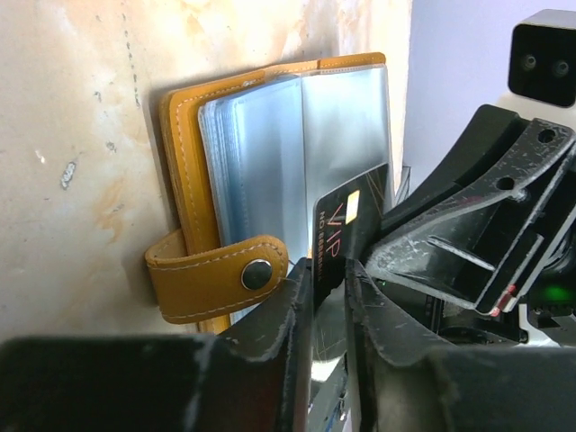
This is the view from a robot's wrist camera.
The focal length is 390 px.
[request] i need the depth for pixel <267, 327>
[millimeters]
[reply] Close to 84 millimeters.
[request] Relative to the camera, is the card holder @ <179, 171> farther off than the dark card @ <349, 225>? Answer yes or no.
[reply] No.
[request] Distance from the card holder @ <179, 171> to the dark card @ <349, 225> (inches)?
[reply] Approximately 2.3 inches.
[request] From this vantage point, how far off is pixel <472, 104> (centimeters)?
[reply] It's about 57.5 centimeters away.
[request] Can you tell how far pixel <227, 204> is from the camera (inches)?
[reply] Pixel <227, 204> sits about 5.1 inches away.
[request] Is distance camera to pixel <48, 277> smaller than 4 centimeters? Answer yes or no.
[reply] No.
